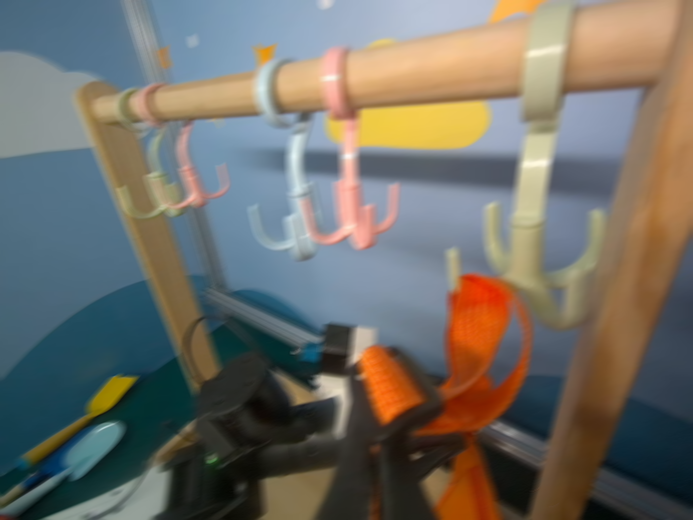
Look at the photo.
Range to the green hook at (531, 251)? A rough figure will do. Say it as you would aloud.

One hundred thirty-three millimetres.

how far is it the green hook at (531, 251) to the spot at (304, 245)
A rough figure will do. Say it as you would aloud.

One hundred forty-seven millimetres.

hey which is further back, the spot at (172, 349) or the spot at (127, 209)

The spot at (172, 349).

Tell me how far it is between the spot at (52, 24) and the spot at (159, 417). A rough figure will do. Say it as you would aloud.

Seven hundred fifty-one millimetres.

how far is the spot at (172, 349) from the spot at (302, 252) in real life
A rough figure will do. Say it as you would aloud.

Eight hundred nineteen millimetres.

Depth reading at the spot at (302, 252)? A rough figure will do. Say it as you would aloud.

Two hundred nineteen millimetres.

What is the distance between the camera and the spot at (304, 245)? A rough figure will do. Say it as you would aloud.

Two hundred nineteen millimetres.

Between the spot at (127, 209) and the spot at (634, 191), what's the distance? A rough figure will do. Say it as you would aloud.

Five hundred nine millimetres.

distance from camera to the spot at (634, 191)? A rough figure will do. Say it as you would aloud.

One hundred one millimetres.

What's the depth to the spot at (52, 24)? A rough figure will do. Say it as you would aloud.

Five hundred sixty-eight millimetres.

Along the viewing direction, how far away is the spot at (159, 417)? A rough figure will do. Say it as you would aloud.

Six hundred seventy millimetres.

